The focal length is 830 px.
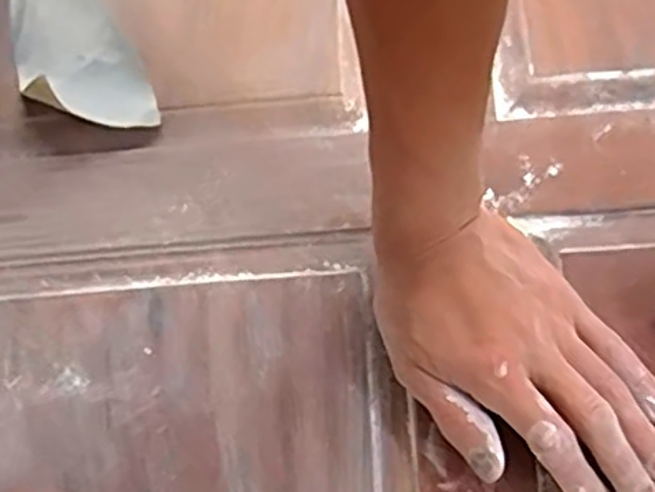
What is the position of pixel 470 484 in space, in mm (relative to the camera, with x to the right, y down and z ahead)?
(71, 118, 395)

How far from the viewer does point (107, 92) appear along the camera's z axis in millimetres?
502

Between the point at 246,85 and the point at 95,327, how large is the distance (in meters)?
0.160

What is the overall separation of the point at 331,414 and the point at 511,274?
115mm

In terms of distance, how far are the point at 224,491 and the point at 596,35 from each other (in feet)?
1.049

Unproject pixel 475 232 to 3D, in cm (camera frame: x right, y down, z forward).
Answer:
(7.4, -0.6, 40.5)

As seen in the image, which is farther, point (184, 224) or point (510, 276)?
point (184, 224)

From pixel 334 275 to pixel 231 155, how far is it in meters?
0.092

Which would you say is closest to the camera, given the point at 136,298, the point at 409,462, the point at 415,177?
the point at 415,177

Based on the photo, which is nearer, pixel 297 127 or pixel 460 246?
pixel 460 246

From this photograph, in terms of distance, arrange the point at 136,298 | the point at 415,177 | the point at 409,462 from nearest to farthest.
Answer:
1. the point at 415,177
2. the point at 409,462
3. the point at 136,298

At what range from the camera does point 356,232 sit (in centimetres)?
45.3

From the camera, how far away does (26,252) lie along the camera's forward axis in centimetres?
47.9

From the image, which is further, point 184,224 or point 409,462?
point 184,224

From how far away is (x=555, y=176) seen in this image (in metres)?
0.448

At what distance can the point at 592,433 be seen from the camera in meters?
0.366

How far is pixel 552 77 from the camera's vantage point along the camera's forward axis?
470mm

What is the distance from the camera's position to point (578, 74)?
46.5 centimetres

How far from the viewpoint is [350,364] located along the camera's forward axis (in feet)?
1.400

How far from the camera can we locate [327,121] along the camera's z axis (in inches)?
18.93

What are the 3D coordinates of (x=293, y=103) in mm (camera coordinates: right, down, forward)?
(-17, -78, 488)

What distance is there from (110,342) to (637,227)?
28.5 centimetres

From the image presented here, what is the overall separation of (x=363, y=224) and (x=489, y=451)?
14.3cm
